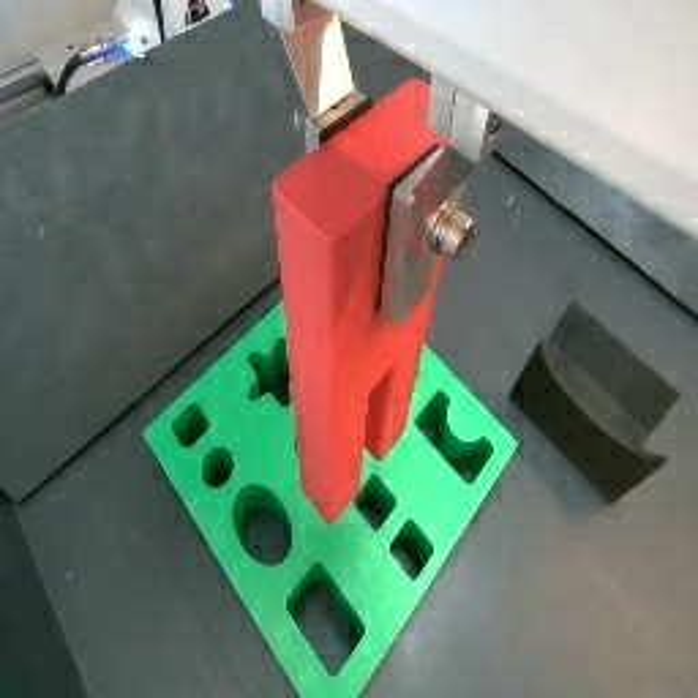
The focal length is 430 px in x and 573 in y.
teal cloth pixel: Not in the image
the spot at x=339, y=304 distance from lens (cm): 12.4
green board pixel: x=205, y=462
